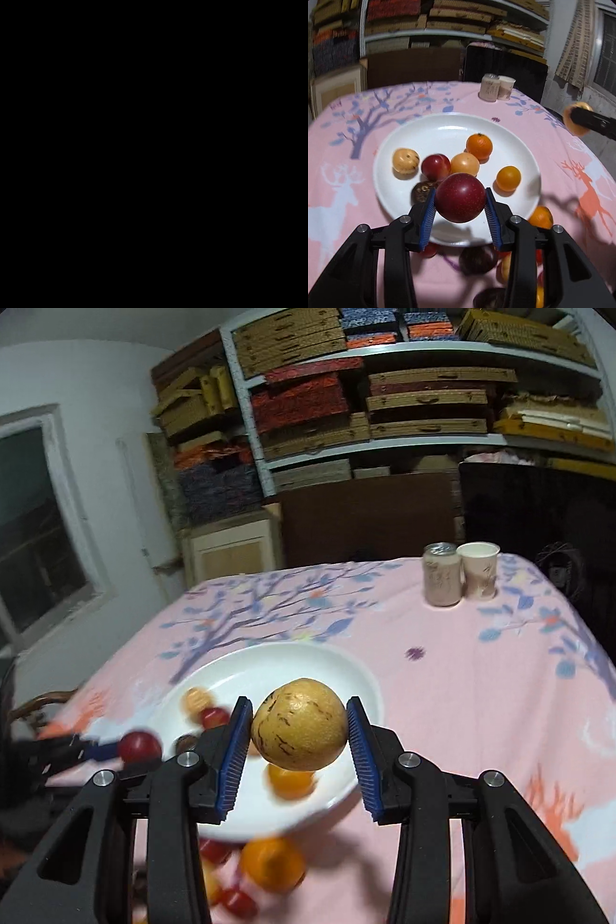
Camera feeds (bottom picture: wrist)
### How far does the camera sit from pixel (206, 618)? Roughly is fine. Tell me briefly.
I'd say 59cm.

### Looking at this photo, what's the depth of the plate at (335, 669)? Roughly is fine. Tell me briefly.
Close to 33cm.

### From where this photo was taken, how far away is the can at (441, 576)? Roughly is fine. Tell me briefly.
Somewhere near 41cm.

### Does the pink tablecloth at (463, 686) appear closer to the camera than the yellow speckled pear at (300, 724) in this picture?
no

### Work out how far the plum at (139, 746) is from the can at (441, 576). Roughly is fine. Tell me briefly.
I'd say 44cm.

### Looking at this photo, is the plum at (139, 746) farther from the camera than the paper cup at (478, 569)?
no

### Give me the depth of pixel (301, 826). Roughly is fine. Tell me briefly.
17cm.

